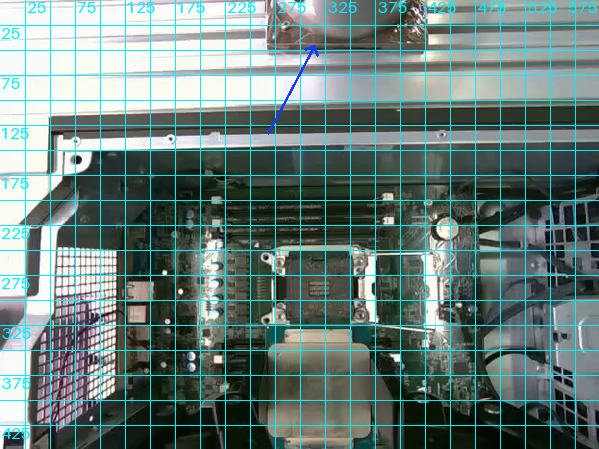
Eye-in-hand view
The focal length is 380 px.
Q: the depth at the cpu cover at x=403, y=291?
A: 32.9 cm
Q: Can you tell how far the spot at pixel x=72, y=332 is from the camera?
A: 23.7 cm
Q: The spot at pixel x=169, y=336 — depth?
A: 32.4 cm
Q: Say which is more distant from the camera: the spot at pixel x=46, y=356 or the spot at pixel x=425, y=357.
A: the spot at pixel x=425, y=357
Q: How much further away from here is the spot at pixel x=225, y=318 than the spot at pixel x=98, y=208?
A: 9.2 cm
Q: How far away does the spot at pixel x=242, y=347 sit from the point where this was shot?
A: 32.3 cm
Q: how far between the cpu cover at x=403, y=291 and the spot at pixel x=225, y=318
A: 15.8 cm
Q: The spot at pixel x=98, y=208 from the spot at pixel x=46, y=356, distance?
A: 9.1 cm
